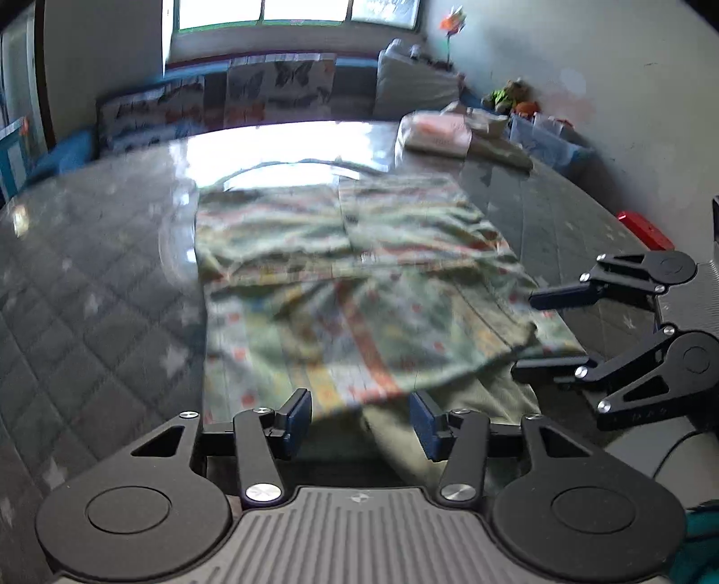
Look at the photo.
* **the spot at pixel <270, 197> rearward offset from the spot at pixel <316, 533>:** 31.9 cm
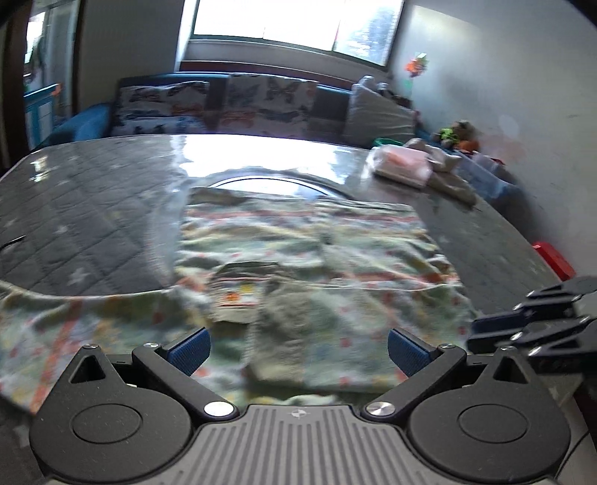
* **the spot at pixel <487, 102> rearward offset from the spot at pixel <243, 356>:** 126.3 cm
